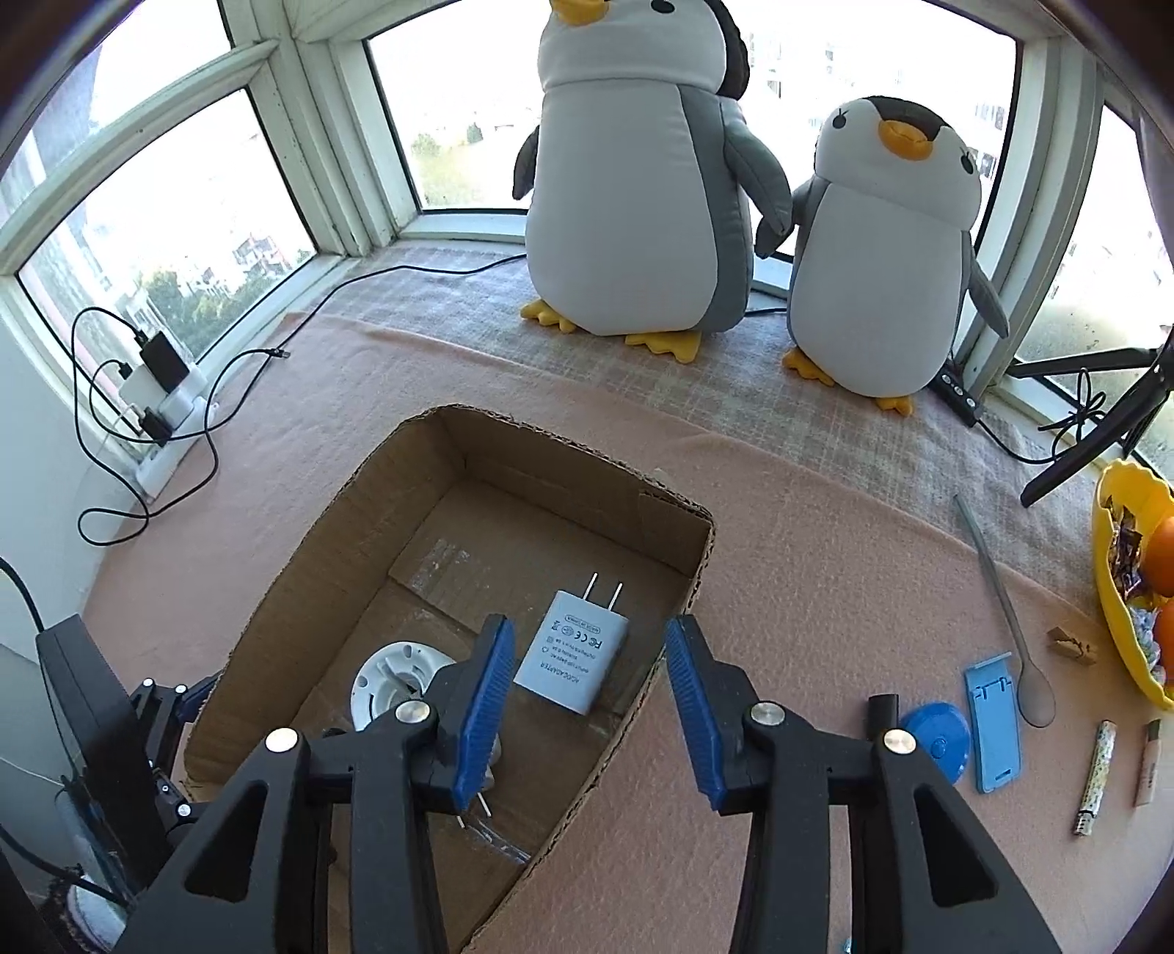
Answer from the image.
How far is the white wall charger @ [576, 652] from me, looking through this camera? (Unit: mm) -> approx. 187mm
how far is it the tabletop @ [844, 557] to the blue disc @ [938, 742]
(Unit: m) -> approx. 0.119m
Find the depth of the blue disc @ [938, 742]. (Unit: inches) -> approx. 6.0in
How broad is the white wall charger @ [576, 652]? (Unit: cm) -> approx. 3.6cm
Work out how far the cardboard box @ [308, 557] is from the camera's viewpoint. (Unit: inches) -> approx. 7.8in
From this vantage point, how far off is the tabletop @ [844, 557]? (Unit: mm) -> approx. 224mm
